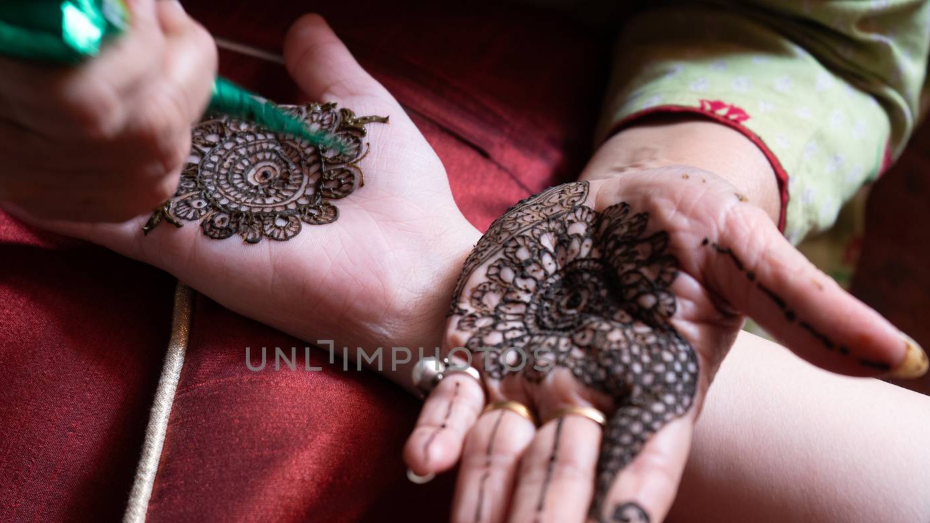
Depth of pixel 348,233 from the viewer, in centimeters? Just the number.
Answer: 34.0
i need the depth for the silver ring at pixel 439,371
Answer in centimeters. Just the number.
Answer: 28.1
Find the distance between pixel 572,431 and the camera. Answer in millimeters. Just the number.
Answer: 253
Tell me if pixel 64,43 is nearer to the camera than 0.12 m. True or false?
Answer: false
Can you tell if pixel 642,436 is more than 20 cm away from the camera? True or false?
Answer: true
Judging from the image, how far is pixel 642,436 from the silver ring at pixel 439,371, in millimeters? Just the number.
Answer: 66
